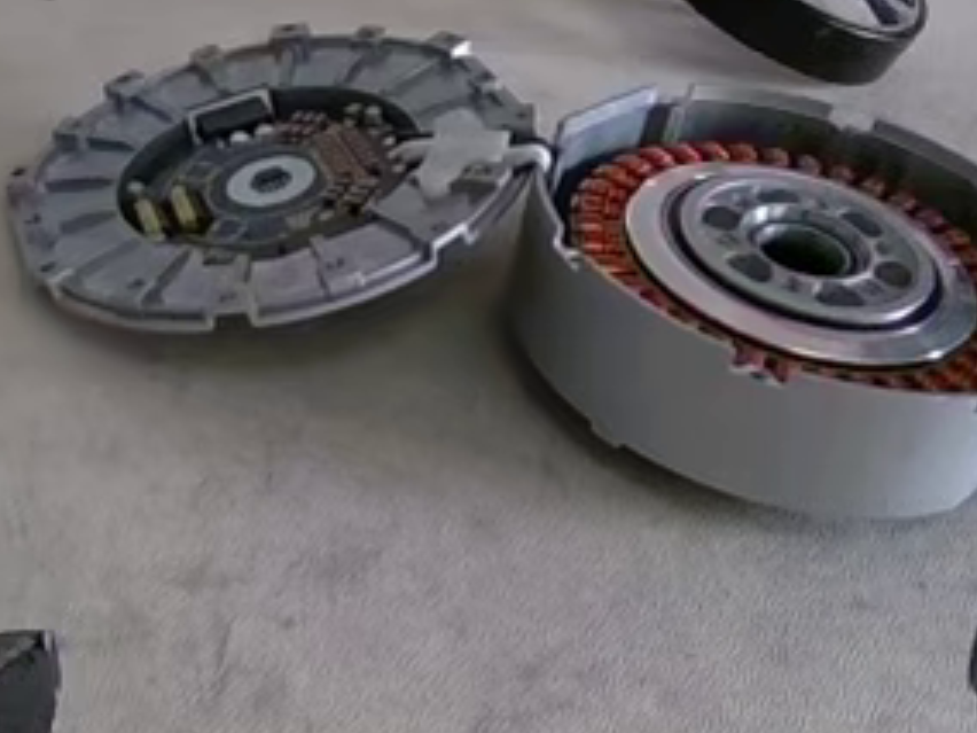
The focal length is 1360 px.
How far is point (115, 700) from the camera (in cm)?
16.7
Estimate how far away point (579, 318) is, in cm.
20.3
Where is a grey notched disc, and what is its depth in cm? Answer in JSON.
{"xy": [290, 177], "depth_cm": 24.0}
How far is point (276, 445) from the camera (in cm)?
20.6
